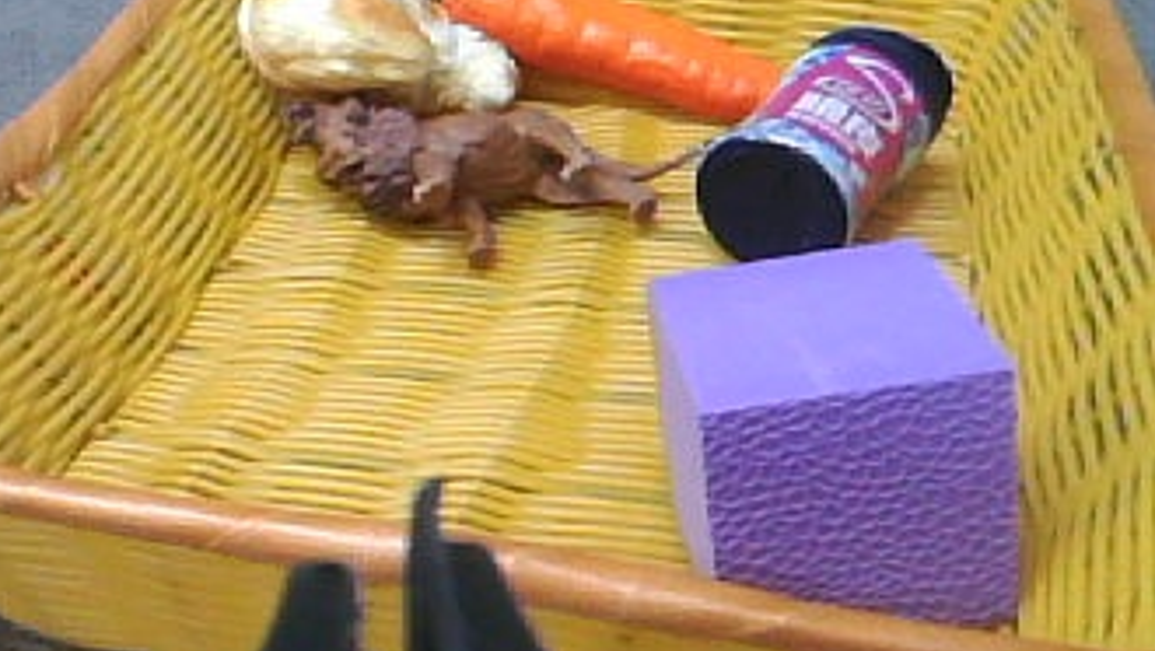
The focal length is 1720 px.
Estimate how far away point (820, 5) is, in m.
0.606
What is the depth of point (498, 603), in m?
0.103
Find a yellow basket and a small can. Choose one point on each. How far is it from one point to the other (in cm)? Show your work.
Yellow basket: at (138, 376), depth: about 45.3 cm
Small can: at (789, 183), depth: about 48.6 cm
Difference in the image plane: about 18.6 cm
Depth difference = 48.6 - 45.3 = 3.3 cm
Distance = sqrt(difference in the image plane^2 + depth difference^2) = sqrt(18.6^2 + 3.3^2) = 18.9 cm
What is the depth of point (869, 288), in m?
0.359
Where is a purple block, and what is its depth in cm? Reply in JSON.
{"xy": [838, 386], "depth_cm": 32.8}
